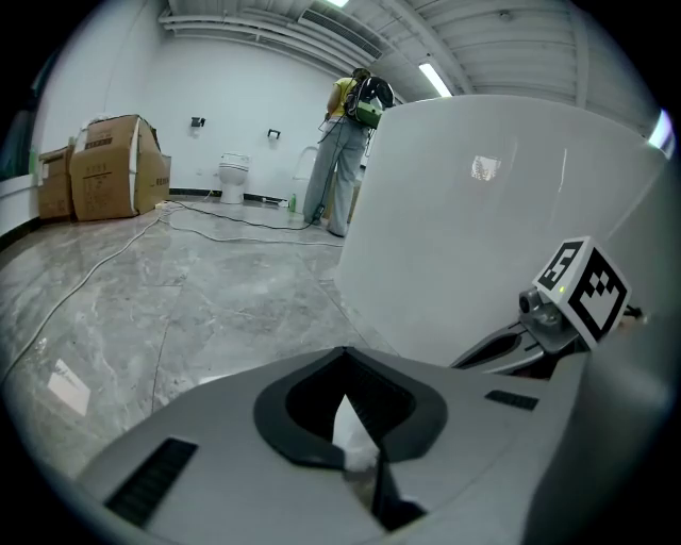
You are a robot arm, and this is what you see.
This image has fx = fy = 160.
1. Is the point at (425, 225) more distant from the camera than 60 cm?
No.
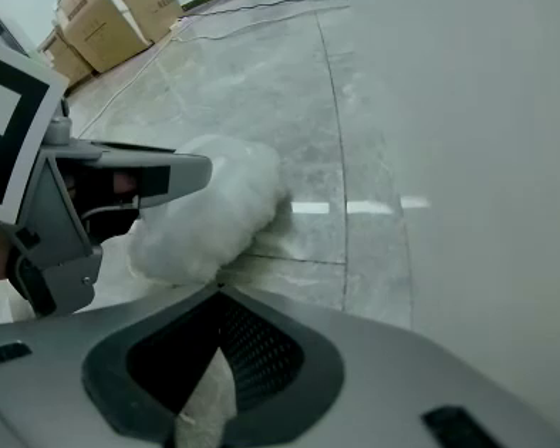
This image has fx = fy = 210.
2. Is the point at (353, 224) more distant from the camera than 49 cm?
No.
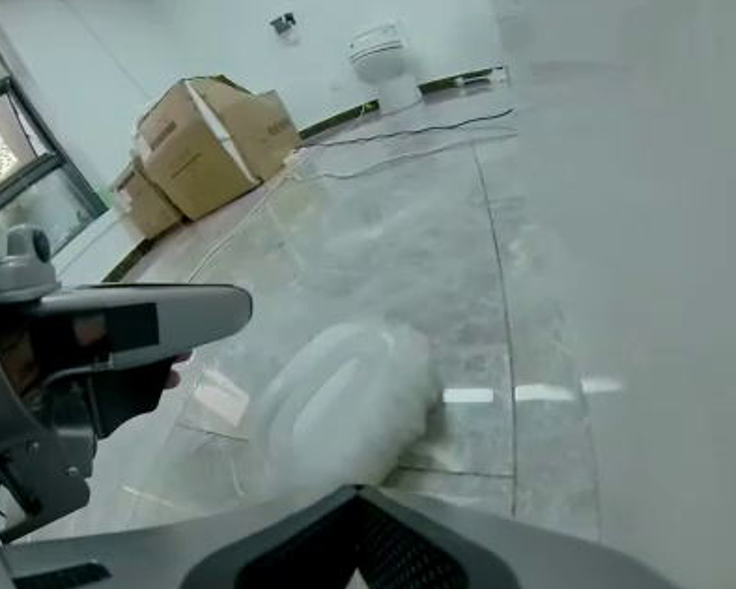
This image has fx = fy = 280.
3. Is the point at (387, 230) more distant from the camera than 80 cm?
No.
